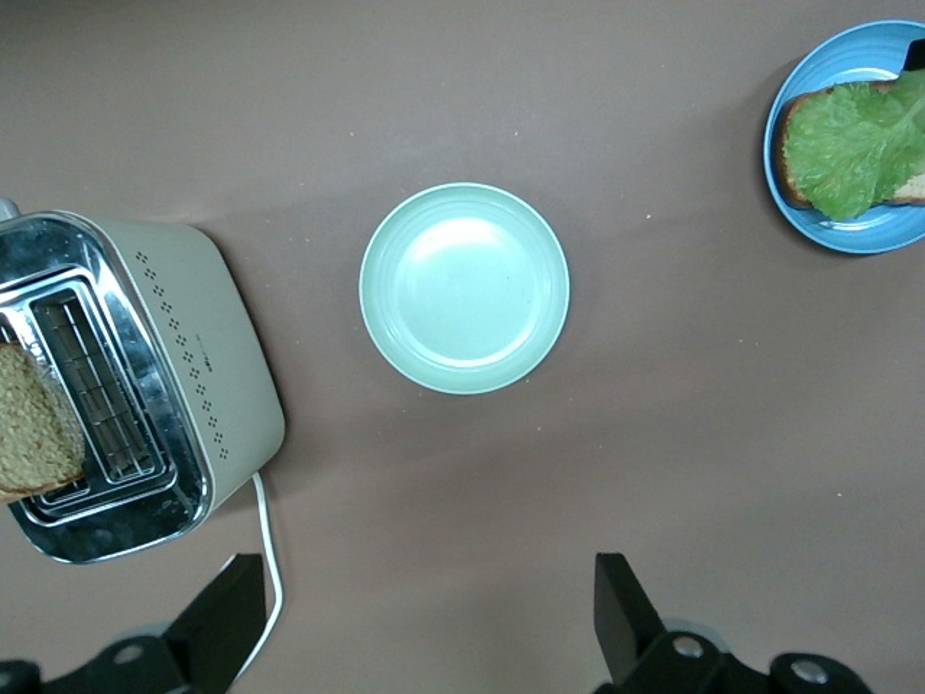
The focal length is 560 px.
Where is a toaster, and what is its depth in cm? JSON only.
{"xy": [126, 310], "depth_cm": 38.0}
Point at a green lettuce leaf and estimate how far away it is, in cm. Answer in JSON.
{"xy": [856, 138], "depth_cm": 47.1}
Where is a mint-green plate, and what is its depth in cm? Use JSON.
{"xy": [464, 273], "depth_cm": 54.4}
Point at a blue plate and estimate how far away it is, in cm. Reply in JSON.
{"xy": [869, 51], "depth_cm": 50.1}
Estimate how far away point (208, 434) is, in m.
0.42
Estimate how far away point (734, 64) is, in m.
0.51
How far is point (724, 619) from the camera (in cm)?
60.6
